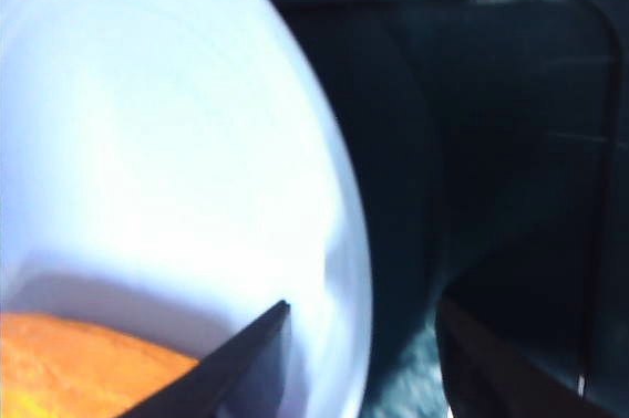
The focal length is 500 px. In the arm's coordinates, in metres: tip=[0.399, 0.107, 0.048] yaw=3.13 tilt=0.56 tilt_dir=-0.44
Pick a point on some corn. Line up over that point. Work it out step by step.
Corn: at (65, 374)
Where the gripper would land: (374, 309)
Gap right in the picture ≈ -0.087 m
Gap up in the picture ≈ -0.027 m
Picture right, in the arm's axes = (cos(yaw), sin(yaw)) = (cos(3.13), sin(3.13)) = (-1.000, 0.012)
Picture up, in the arm's axes = (-sin(yaw), cos(yaw)) = (-0.012, -1.000)
Move = gap right * picture right + gap up * picture up = -0.087 * (-1.000, 0.012) + (-0.027) * (-0.012, -1.000) = (0.087, 0.026) m
Goal = tip + move = (0.399, 0.107) + (0.087, 0.026) = (0.486, 0.133) m
Length of the move = sqrt(0.087^2 + 0.026^2) = 0.091 m
Lined up already (within 0.02 m)? 0.091 >= 0.02, so no
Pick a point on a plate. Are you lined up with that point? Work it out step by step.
Plate: at (165, 153)
Where the gripper would land: (374, 309)
Gap right in the picture ≈ -0.073 m
Gap up in the picture ≈ 0.037 m
Picture right, in the arm's axes = (cos(yaw), sin(yaw)) = (cos(3.13), sin(3.13)) = (-1.000, 0.012)
Picture up, in the arm's axes = (-sin(yaw), cos(yaw)) = (-0.012, -1.000)
Move = gap right * picture right + gap up * picture up = -0.073 * (-1.000, 0.012) + 0.037 * (-0.012, -1.000) = (0.073, -0.038) m
Goal = tip + move = (0.399, 0.107) + (0.073, -0.038) = (0.472, 0.069) m
Length of the move = sqrt(0.073^2 + (-0.038)^2) = 0.082 m
Lined up (within 0.02 m)? 0.082 >= 0.02, so no
